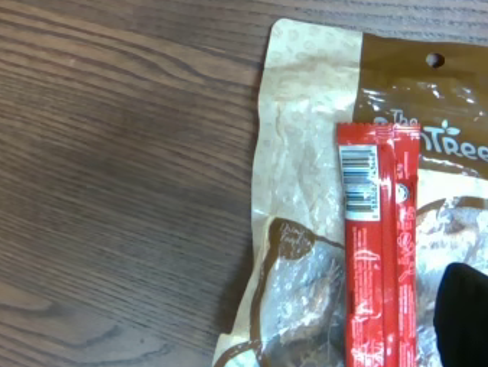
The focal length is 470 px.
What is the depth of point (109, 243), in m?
0.27
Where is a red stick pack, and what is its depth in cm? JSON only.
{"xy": [378, 146], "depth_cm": 20.3}
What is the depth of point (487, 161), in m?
0.20
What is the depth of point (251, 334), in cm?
23.4
